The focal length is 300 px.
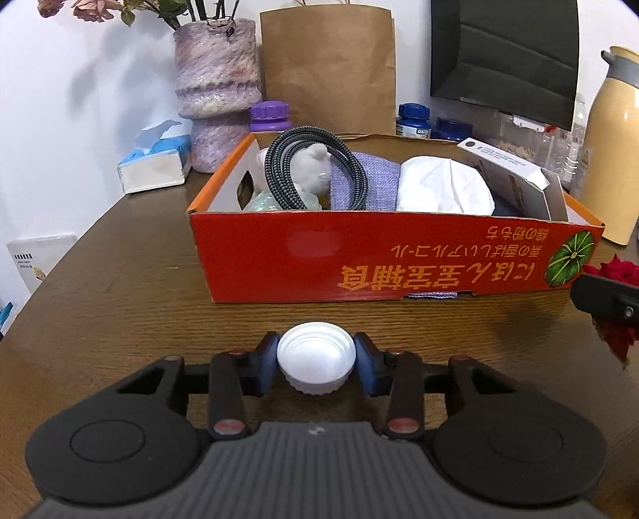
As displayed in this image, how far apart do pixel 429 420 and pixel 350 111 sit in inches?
15.99

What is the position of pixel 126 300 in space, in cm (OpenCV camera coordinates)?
(-14.9, 2.7, 19.7)

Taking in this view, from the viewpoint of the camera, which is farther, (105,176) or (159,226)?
(105,176)

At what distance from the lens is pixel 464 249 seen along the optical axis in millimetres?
169

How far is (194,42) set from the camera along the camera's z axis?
0.942 feet

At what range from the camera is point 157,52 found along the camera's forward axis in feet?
1.237

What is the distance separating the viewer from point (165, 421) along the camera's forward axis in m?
0.055

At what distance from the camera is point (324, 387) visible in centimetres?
12.4

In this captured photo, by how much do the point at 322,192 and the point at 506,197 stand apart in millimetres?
171

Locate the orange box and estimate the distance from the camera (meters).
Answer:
(359, 260), 0.172 meters

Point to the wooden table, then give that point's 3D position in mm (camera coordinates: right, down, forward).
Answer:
(119, 279), at (-171, 12, 217)

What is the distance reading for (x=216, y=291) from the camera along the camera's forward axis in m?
0.187

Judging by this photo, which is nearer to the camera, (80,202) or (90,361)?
(90,361)

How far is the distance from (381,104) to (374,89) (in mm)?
25

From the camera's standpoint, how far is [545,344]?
15.8 cm

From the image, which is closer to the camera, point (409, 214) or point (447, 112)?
point (409, 214)

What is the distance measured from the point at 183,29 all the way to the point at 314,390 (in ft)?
1.449

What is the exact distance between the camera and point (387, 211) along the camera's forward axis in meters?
0.153

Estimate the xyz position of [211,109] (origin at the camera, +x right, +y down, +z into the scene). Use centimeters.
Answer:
(-14.4, -21.0, 34.5)
